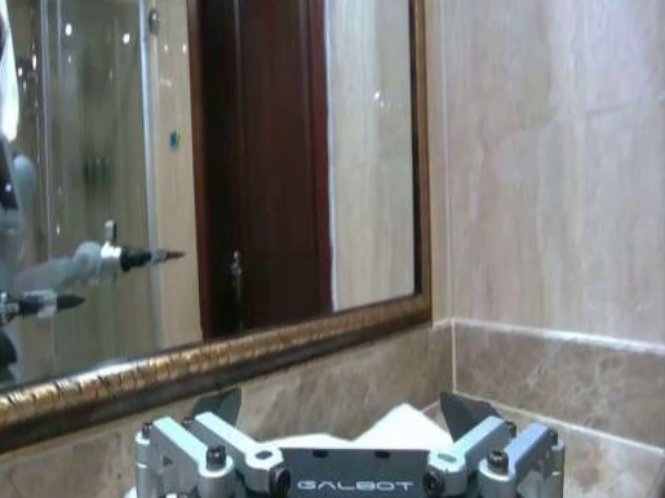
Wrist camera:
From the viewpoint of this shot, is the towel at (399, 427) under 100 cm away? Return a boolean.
True
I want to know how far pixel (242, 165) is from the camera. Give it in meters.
Around 1.574 m.
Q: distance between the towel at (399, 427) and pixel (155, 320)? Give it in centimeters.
Around 161.7 cm.
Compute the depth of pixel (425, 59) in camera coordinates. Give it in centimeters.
Around 82.5 cm.
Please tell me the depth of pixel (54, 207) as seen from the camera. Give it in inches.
Around 85.3 in.
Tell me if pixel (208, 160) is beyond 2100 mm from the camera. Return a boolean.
False
